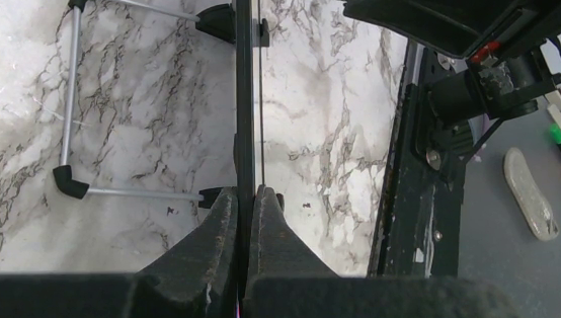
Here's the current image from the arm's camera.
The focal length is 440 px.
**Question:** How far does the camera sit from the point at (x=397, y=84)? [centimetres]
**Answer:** 57 cm

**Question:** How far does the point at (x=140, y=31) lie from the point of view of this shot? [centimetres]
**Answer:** 34 cm

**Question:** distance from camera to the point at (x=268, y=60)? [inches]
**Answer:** 17 in

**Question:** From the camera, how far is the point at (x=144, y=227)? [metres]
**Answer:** 0.30 m

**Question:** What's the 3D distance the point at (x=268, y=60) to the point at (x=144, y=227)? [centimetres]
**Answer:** 21 cm

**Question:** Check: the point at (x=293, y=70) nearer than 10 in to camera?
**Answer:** no

